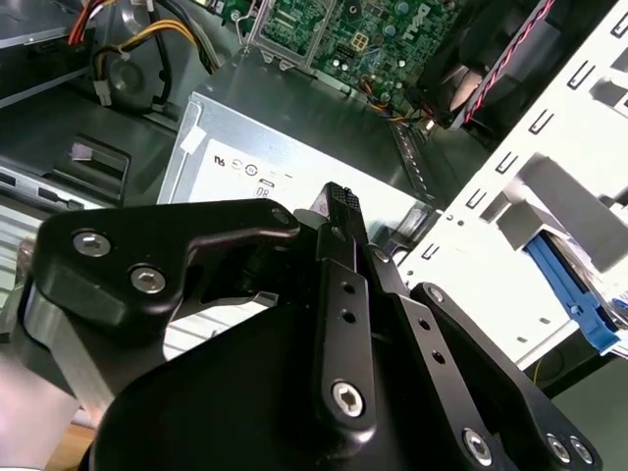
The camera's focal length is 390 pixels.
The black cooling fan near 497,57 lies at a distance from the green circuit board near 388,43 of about 121 mm.
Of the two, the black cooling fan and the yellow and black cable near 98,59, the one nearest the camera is the black cooling fan.
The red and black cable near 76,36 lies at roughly 261 mm from the camera.
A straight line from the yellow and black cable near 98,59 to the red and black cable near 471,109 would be 282 mm long.
